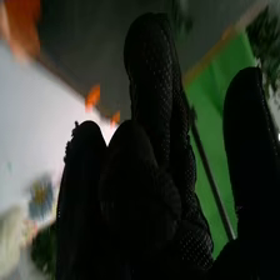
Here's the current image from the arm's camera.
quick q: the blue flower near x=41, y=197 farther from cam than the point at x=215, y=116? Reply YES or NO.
NO.
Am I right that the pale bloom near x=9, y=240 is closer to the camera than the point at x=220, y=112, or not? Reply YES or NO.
YES.
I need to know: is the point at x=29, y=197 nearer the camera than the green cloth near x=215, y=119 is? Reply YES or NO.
YES.
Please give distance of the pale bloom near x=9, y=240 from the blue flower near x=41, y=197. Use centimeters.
approx 5.2 centimeters
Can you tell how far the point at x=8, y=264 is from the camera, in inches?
It's roughly 7.6 inches from the lens.
